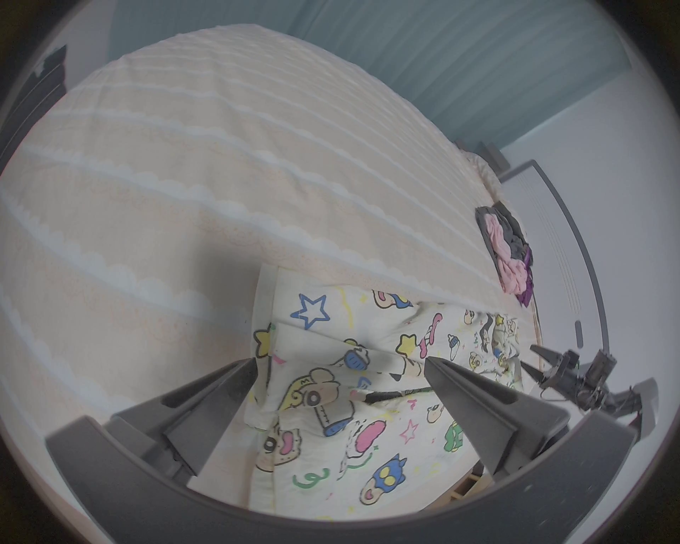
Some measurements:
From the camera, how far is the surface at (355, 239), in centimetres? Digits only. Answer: 18.4
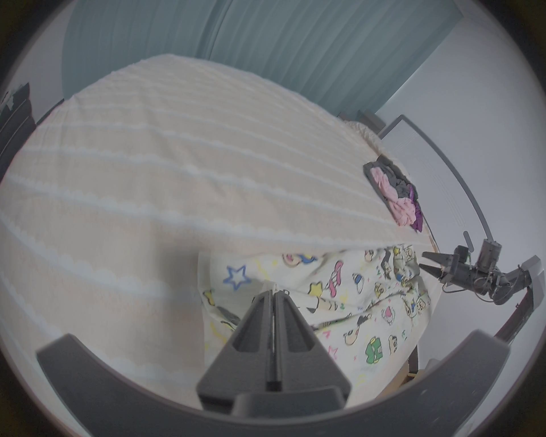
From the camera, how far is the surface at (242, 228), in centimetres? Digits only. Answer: 17.8
